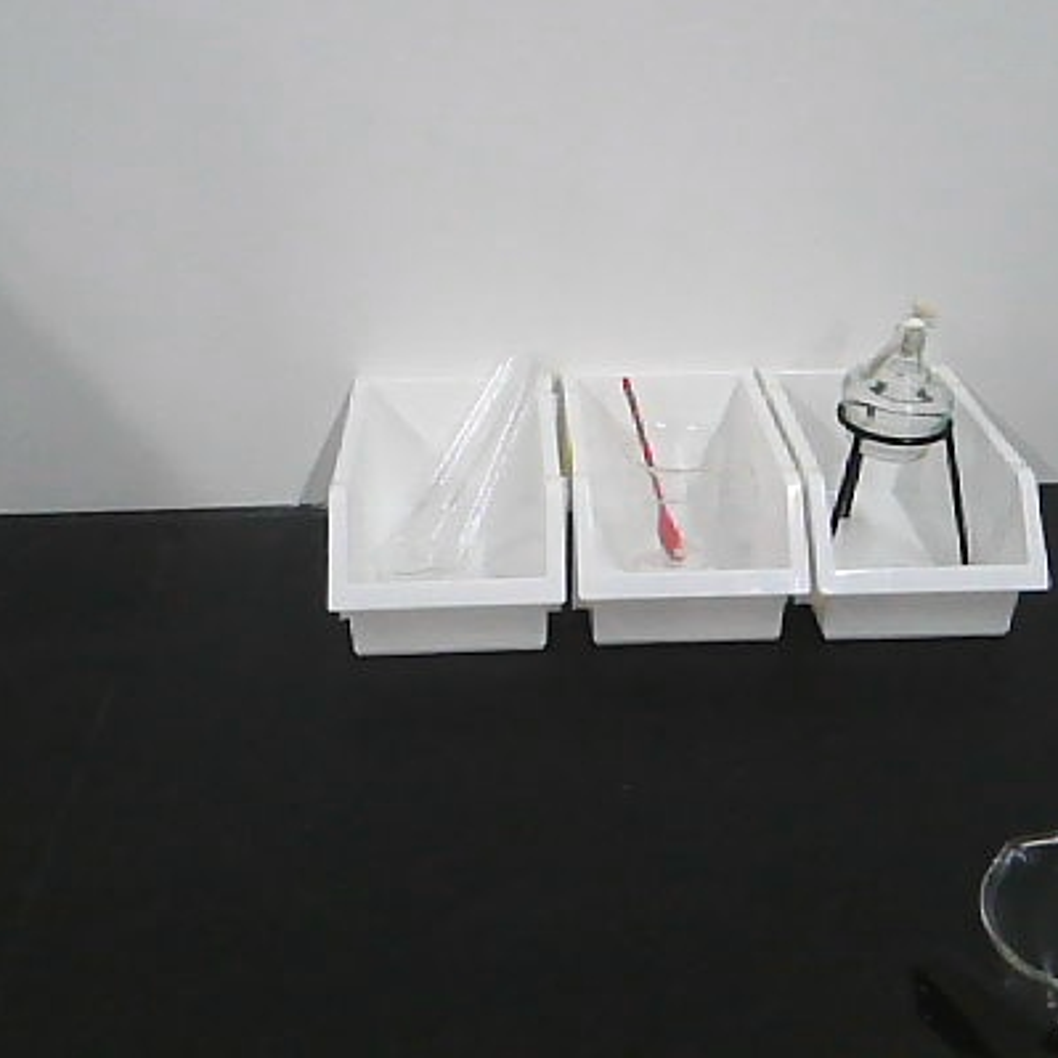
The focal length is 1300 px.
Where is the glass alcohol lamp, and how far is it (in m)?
(900, 377), 0.904 m
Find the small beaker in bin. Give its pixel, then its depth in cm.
(682, 497), 101.3 cm
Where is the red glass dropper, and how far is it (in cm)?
(669, 531), 98.5 cm
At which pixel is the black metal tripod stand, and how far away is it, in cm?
(855, 441), 103.6 cm
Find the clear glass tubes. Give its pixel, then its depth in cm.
(438, 526), 99.7 cm
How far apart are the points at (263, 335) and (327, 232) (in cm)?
9.8
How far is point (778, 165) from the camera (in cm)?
97.5
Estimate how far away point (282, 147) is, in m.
0.95
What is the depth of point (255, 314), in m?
0.99
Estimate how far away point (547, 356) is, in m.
1.03
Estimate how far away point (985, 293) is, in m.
1.03
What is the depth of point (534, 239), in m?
0.99
